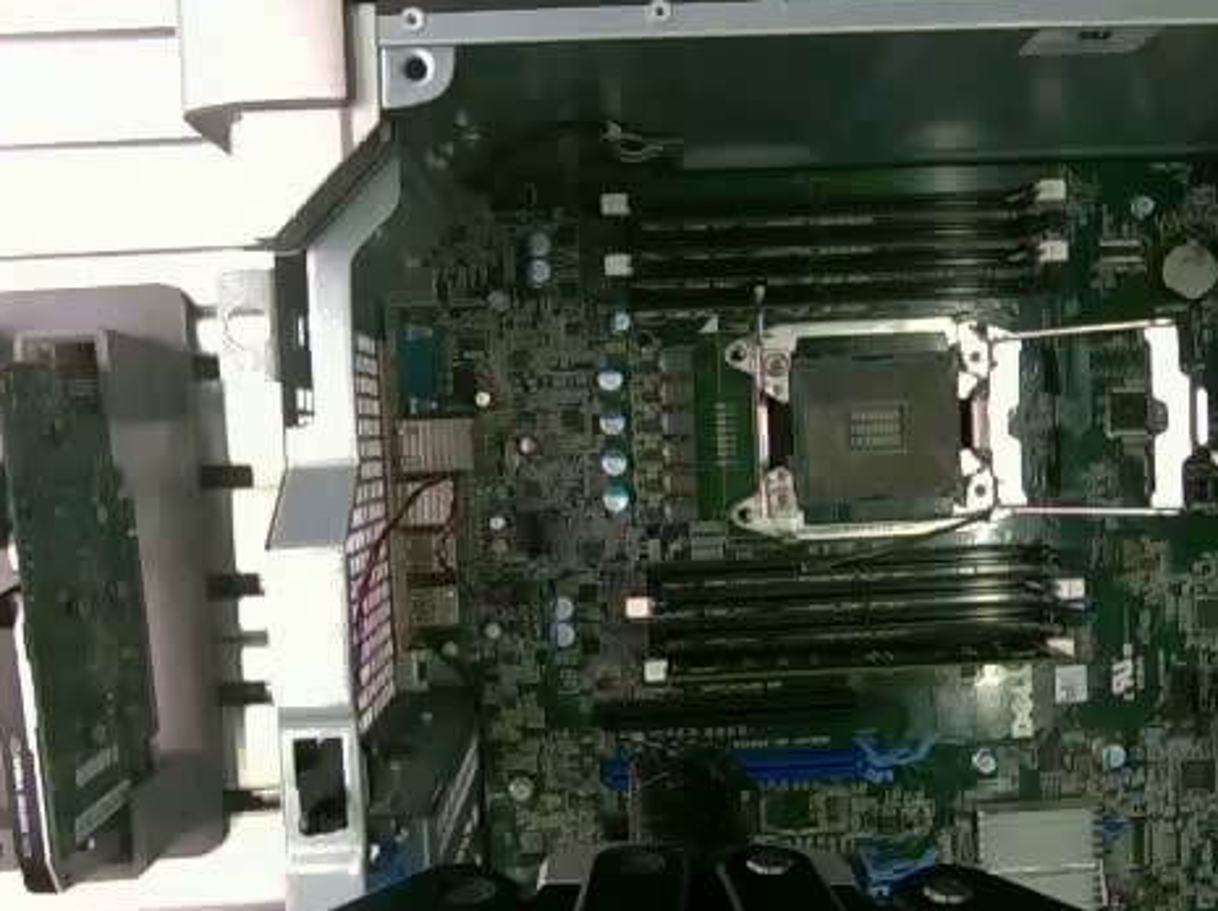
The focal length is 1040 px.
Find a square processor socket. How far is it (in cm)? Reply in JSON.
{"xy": [878, 409], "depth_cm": 36.0}
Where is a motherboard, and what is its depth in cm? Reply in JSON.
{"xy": [860, 480], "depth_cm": 36.0}
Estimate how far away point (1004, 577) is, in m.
0.362
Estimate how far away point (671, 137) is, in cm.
31.4
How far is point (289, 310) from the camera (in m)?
0.222
